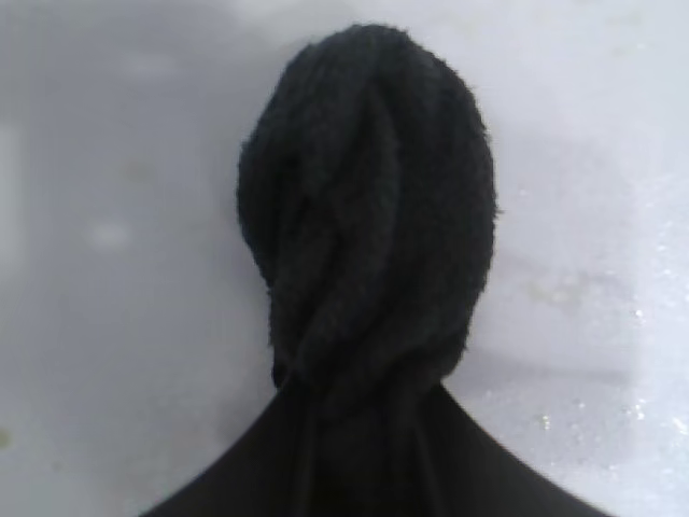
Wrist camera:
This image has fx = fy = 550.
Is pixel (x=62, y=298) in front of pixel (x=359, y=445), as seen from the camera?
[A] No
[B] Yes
A

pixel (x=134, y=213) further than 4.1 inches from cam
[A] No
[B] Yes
B

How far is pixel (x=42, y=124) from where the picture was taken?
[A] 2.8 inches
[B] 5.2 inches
B

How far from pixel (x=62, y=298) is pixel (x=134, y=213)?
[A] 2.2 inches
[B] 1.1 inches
B

